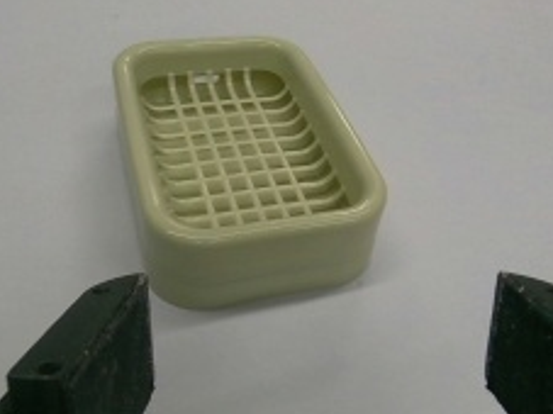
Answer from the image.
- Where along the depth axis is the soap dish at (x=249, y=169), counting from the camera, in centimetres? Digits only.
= 21.3
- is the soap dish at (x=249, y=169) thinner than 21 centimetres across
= Yes.
